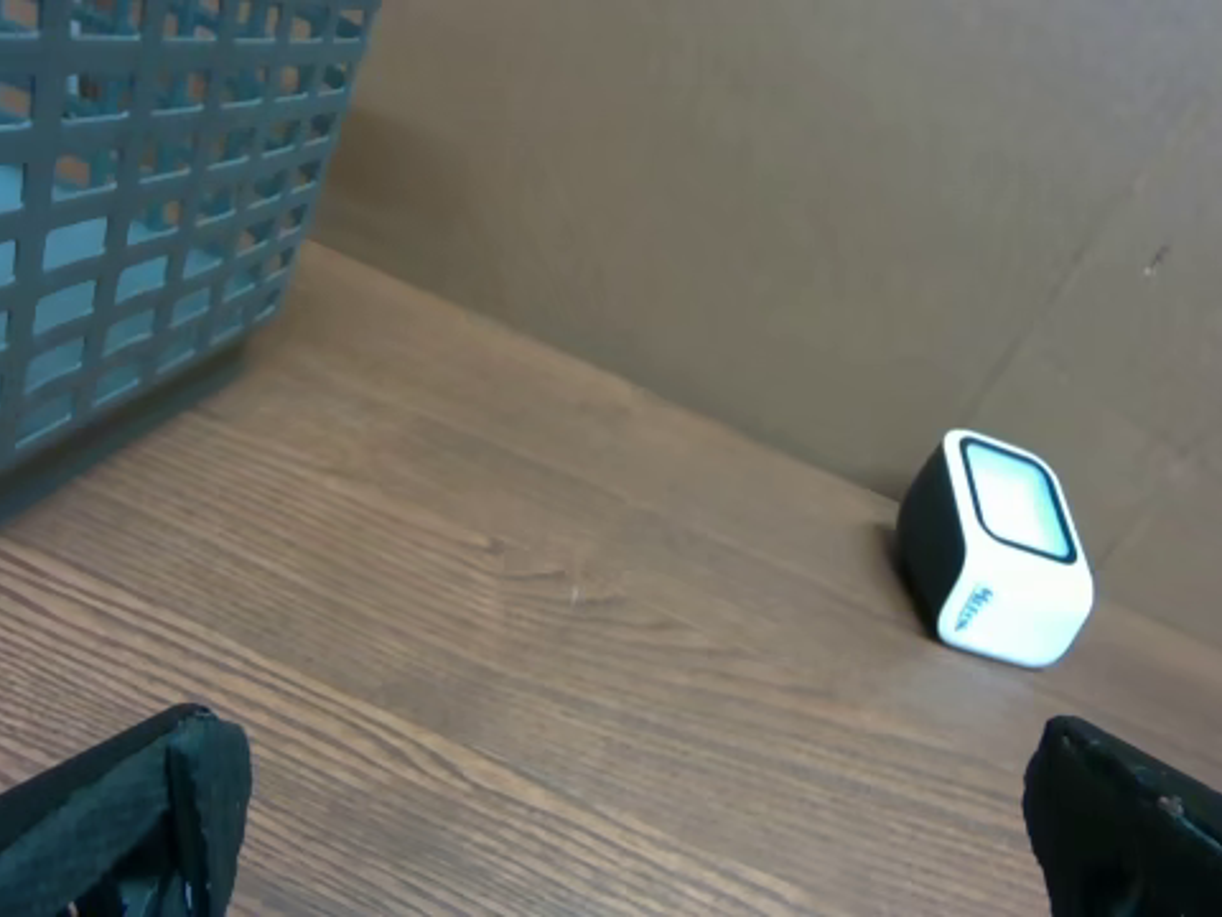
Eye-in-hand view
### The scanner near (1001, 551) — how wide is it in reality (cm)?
12.0 centimetres, roughly.

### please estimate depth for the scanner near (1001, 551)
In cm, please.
Somewhere near 46.7 centimetres.

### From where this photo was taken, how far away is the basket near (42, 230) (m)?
Close to 0.233 metres.

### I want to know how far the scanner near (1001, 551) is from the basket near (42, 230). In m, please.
Roughly 0.460 metres in a straight line.

